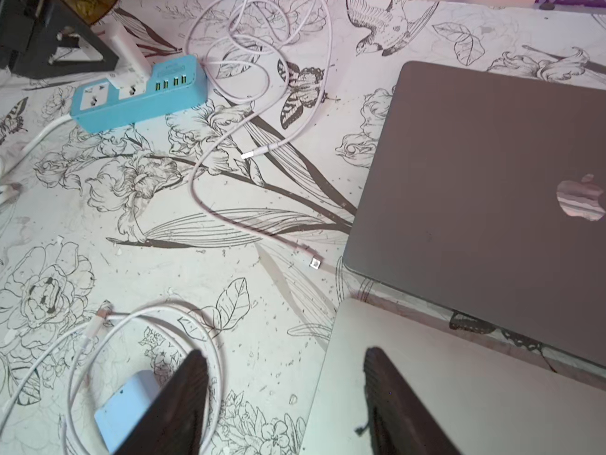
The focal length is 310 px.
Question: Tell me how far the end effector's fingertips are from the blue power strip at x=106, y=107.
Answer: The gap is 0.361 meters.

